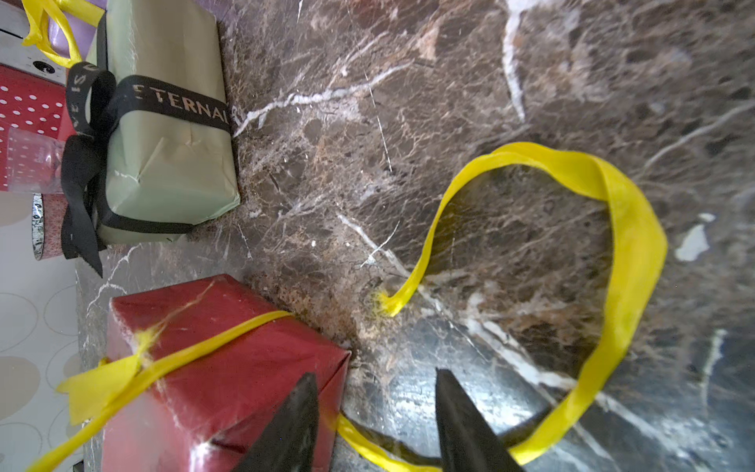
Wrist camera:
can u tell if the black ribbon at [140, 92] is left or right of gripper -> left
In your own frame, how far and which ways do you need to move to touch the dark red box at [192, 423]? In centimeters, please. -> left 6.9 cm, down 1.6 cm, back 0.4 cm
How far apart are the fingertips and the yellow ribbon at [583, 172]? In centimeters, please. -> 10.5 cm
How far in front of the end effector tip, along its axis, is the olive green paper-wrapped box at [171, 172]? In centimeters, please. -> 11.2 cm
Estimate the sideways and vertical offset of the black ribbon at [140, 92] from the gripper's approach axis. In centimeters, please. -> left 15.8 cm, up 8.8 cm
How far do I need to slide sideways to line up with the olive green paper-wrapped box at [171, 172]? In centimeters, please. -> left 13.9 cm
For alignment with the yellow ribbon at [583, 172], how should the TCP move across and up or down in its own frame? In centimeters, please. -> right 7.6 cm, up 6.3 cm
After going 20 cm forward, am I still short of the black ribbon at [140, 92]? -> nope
